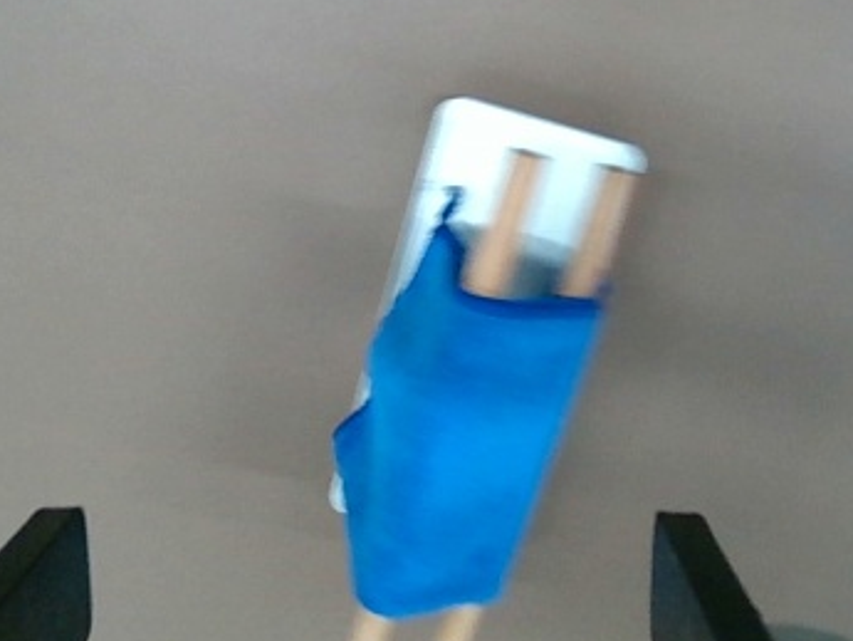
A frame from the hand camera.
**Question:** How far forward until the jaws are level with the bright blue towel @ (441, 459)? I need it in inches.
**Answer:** roughly 9.0 inches

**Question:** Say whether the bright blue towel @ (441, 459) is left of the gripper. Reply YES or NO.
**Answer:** NO

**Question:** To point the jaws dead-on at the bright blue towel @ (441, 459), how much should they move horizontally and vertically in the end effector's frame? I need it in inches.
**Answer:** right: 0.6 inches, down: 2.4 inches

